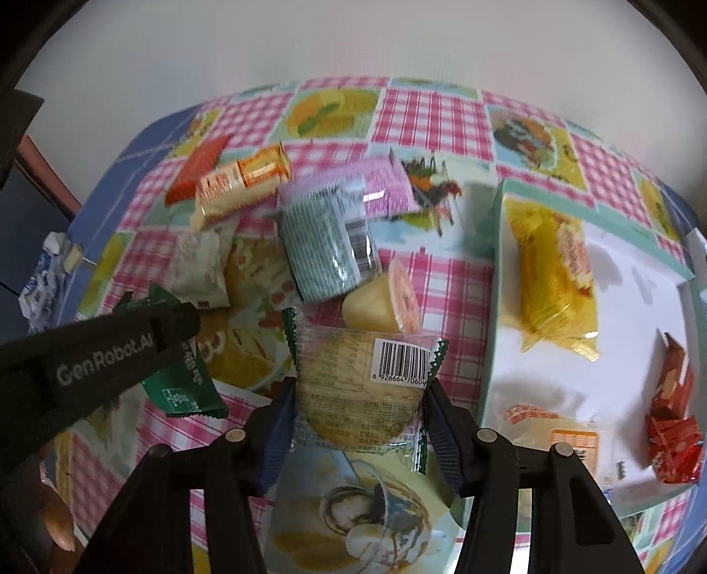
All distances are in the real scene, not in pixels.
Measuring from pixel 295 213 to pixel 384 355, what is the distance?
9.5cm

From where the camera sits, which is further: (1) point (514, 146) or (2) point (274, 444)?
(1) point (514, 146)

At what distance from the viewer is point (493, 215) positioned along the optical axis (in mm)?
191

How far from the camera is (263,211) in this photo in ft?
0.722

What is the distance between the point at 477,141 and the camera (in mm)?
232

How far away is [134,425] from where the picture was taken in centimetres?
14.8

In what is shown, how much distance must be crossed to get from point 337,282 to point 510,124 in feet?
0.928

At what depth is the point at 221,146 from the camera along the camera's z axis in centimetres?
27.2

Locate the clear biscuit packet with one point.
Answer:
(357, 389)

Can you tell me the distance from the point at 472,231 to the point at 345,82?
0.929ft

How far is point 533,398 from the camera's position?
13.1 cm

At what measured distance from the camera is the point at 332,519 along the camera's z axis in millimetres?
116

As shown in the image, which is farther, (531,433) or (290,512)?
(290,512)

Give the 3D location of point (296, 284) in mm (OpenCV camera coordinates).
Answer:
(-34, -1, 161)

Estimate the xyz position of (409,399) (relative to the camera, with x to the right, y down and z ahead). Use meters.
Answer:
(0.022, 0.044, 0.100)

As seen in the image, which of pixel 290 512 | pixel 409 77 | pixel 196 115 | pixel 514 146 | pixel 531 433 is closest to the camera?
pixel 531 433

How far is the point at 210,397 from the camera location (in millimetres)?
120

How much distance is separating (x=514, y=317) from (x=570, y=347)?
0.044m
